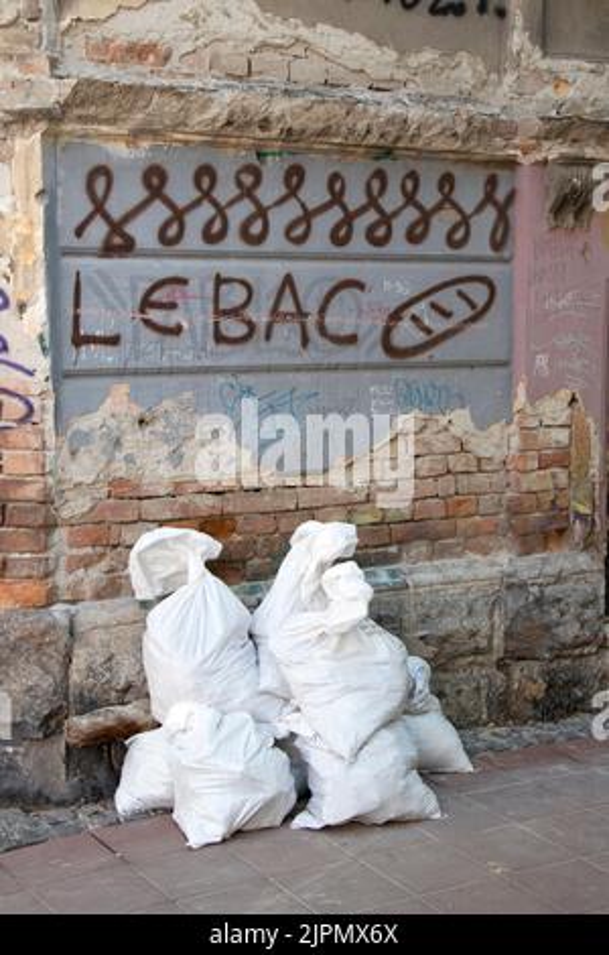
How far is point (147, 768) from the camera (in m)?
4.668
